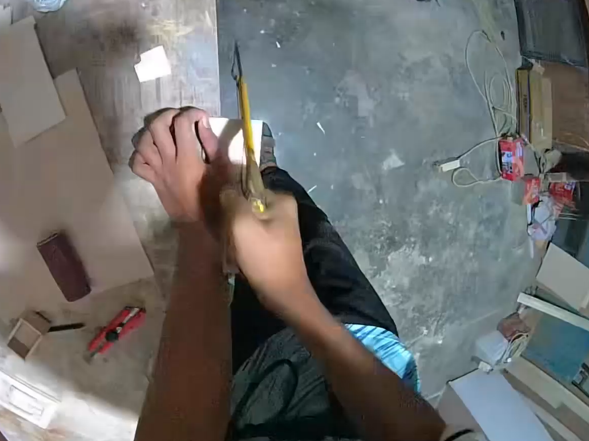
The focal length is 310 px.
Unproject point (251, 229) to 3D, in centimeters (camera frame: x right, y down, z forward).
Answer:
(-3.6, 0.7, 26.0)

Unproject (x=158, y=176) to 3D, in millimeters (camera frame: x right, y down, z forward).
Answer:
(-159, -56, 344)

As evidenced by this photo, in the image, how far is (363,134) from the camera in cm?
130.2

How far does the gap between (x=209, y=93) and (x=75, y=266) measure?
0.299 metres

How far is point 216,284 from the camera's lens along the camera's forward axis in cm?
31.7

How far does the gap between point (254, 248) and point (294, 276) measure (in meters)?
0.041

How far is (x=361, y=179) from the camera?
1368mm

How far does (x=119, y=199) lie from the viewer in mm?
367

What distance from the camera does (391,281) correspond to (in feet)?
5.100

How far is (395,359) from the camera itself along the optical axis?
488 millimetres

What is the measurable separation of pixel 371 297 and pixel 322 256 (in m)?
0.137

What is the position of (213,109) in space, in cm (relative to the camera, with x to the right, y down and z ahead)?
(-9.7, -14.3, 36.9)

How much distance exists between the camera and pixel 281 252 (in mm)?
260

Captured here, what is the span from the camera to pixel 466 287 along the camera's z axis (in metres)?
1.792

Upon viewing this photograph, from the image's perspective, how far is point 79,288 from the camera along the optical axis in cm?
35.7

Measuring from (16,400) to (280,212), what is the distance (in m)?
0.712

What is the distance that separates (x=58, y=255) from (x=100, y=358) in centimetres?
21.1

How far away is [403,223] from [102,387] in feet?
4.678
